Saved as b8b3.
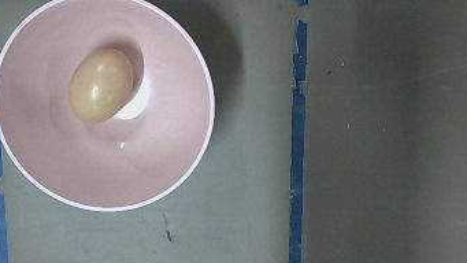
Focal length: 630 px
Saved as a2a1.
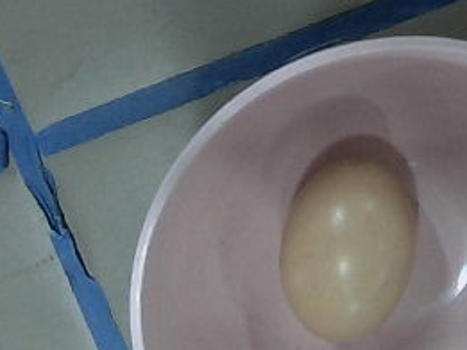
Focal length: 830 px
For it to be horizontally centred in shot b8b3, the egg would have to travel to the right.
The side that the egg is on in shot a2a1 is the right.
